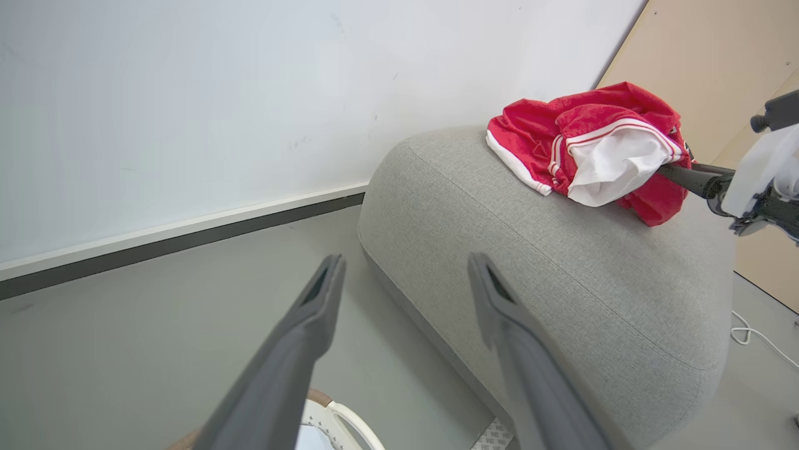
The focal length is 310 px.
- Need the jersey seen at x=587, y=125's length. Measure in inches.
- Around 10.6 inches.
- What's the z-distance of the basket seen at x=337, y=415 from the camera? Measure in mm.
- Around 354 millimetres.
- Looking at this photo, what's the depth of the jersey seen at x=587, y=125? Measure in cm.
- Around 41.3 centimetres.
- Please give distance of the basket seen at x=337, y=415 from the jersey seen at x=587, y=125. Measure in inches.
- Around 19.4 inches.
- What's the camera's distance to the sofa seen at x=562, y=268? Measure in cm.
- Around 36.3 centimetres.
